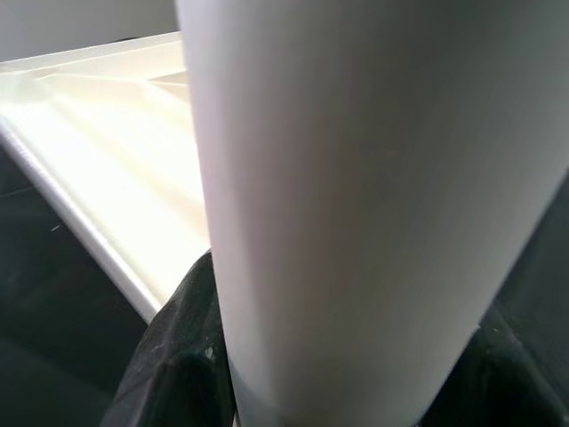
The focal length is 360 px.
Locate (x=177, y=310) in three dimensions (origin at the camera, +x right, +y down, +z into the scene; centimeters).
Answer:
(-1.9, 1.8, 6.2)

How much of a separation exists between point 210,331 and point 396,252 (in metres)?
0.03

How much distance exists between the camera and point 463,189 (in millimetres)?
47

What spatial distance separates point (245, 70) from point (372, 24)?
0.050 feet

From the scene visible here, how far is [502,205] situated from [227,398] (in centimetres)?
5.4

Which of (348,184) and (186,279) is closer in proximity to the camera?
(348,184)

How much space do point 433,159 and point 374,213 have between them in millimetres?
10

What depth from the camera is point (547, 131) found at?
0.04 metres

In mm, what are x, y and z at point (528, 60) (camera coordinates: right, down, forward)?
(27, -16, 39)

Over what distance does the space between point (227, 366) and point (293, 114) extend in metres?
0.04

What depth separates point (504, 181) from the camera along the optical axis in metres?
0.05

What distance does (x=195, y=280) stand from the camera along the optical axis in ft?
0.22

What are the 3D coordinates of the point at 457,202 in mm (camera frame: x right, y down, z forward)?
(23, -1, 48)

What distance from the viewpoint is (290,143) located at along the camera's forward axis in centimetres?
4.5

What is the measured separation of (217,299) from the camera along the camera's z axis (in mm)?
65

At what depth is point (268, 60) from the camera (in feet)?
0.14

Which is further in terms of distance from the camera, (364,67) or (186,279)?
(186,279)

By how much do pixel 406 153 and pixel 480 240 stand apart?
2.0 centimetres

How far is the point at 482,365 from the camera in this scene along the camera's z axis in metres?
0.06

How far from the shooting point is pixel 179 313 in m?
0.06
